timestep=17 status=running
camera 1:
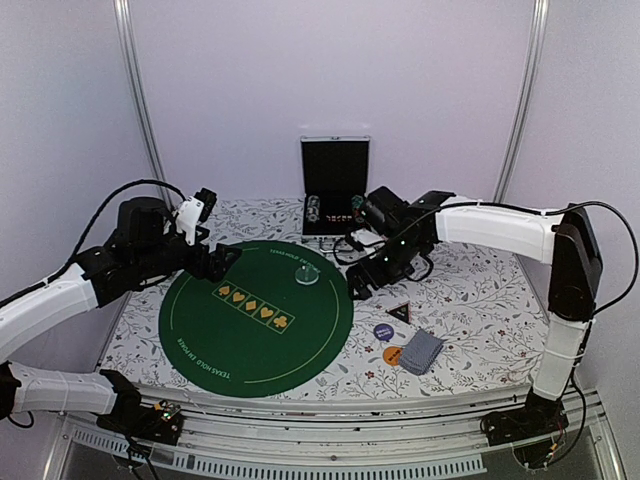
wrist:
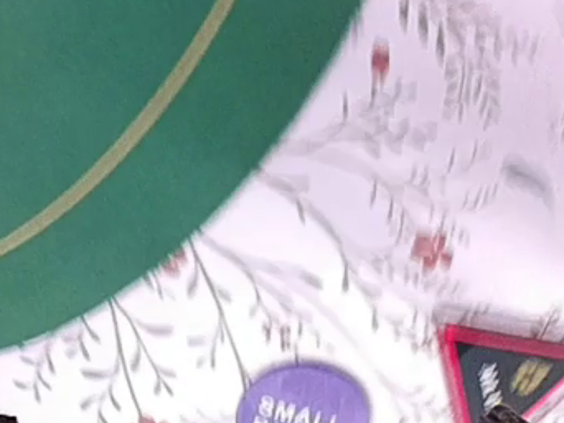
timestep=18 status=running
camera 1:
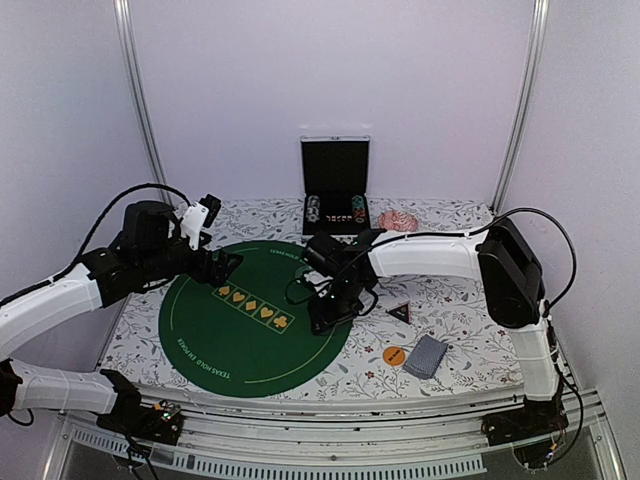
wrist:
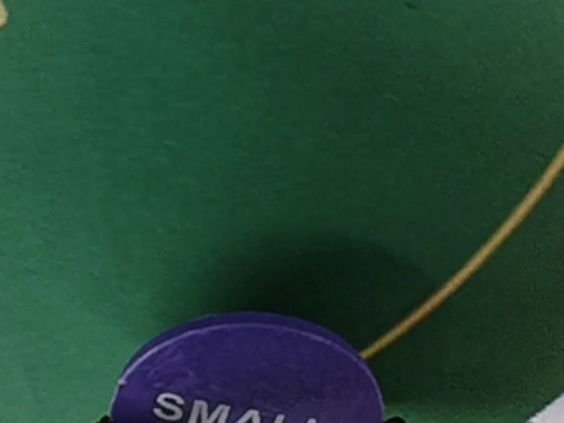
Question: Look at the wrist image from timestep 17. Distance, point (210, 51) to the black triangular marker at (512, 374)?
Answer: around 14.8 cm

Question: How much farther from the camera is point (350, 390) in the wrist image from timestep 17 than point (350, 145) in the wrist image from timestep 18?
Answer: 9.6 cm

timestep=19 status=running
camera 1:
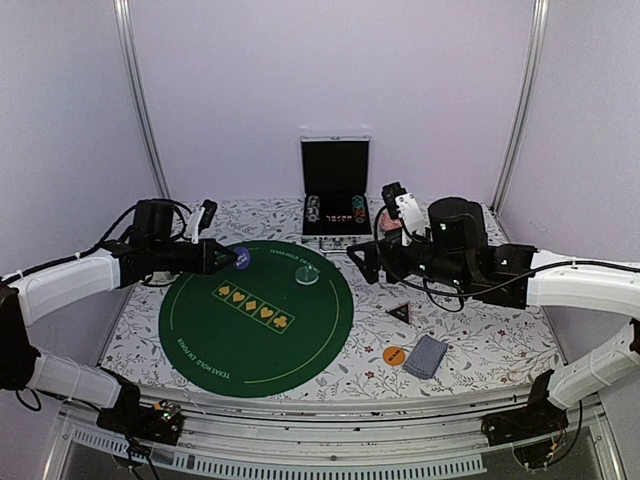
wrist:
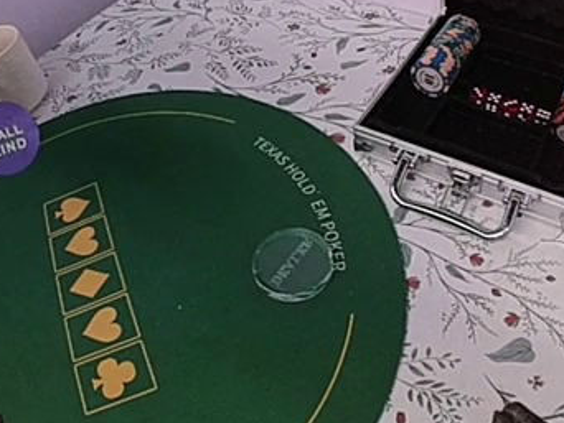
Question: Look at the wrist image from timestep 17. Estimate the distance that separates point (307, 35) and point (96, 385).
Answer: around 14.6 cm

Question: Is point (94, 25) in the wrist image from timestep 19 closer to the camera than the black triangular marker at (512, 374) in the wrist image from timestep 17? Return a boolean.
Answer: false

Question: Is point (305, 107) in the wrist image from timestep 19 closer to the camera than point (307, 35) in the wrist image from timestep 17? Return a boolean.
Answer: false

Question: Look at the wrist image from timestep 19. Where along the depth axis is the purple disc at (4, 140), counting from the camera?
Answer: around 31.3 cm

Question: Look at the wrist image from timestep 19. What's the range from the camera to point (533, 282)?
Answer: around 38.3 cm

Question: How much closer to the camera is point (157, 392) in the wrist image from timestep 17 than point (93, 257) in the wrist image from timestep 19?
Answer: 25.6 cm

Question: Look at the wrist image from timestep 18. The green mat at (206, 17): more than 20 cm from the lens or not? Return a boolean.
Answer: false

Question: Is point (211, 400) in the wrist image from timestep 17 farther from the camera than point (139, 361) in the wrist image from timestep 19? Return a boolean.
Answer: false

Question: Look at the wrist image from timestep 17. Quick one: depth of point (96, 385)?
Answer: around 19.7 cm

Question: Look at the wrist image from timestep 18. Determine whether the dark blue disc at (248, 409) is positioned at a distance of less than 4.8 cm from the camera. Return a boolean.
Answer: false

